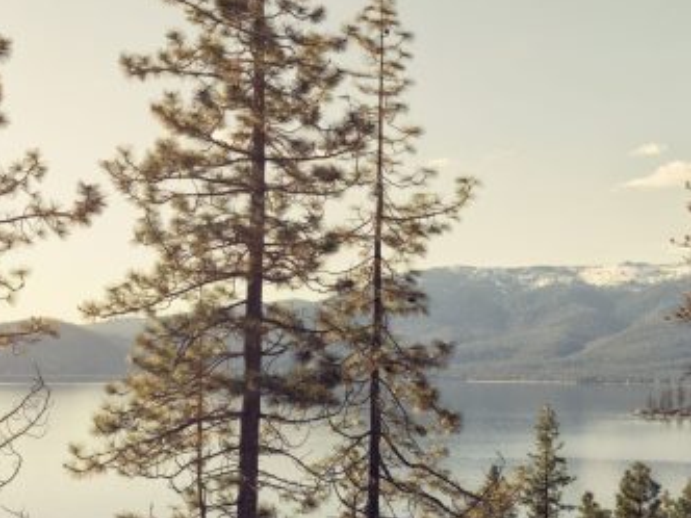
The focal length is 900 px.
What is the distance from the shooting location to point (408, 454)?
947 inches

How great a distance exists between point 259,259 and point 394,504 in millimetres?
8227

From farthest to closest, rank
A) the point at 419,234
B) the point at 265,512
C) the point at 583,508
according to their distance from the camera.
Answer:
the point at 583,508, the point at 419,234, the point at 265,512

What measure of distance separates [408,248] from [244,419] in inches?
235

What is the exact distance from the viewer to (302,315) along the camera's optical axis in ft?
66.6

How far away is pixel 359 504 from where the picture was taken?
79.3 feet

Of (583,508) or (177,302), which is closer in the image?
(177,302)

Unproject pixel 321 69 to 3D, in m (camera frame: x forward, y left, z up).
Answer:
(18.73, 0.43, 3.88)

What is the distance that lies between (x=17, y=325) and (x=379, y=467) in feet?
31.5

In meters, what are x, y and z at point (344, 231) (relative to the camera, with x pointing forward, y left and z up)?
(19.58, -0.03, 0.58)

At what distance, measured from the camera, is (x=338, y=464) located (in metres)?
22.0

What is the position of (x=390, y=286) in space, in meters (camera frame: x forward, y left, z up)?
(21.47, -1.11, -0.64)

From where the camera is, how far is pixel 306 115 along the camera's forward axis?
1863 centimetres

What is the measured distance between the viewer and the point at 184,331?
1843 centimetres

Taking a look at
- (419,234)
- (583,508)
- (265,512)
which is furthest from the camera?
(583,508)

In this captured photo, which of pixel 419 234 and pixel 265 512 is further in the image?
pixel 419 234

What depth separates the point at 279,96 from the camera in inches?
735

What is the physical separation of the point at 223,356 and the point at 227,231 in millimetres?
2465

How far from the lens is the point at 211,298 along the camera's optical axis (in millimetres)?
18473

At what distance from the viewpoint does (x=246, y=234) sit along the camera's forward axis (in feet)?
59.1

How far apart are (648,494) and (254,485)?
140 feet

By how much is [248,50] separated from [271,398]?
700cm

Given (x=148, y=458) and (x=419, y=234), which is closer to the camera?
(x=148, y=458)
